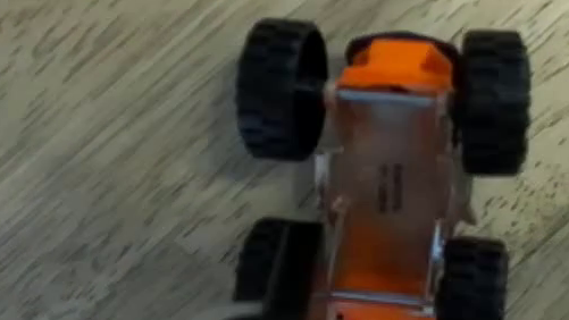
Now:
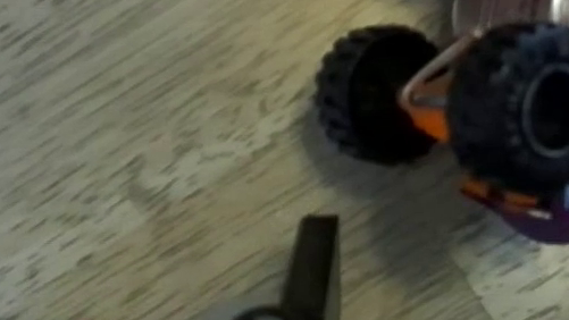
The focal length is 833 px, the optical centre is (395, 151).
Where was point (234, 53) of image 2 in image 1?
[56, 226]
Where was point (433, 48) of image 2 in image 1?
moved
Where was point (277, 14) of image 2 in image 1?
[88, 184]
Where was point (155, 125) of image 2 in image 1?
out of view
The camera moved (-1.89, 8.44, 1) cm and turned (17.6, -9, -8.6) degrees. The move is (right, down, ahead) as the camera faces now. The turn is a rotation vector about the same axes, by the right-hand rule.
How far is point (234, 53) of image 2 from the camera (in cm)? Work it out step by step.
Match in image 1: (56, 226)
Lens distortion: small
With the camera's turn undone = (56, 226) rotated by (-17.6, 9, 8.6) degrees = (157, 443)
Disparity in y = 443 - 53 = 390 px
Pixels from centre = 443 - 151 = 292 px
Depth = (focal length * move down - pixels from centre * move ahead) / disparity = (833 * 8.44 - 292 * 1) / 390 = (7030.52 - 292) / 390 = 6738.52 / 390 = 17.3 cm
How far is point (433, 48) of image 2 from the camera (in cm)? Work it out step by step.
Match in image 1: it moved, so can't triangulate
Depth ≈ 16.2 cm
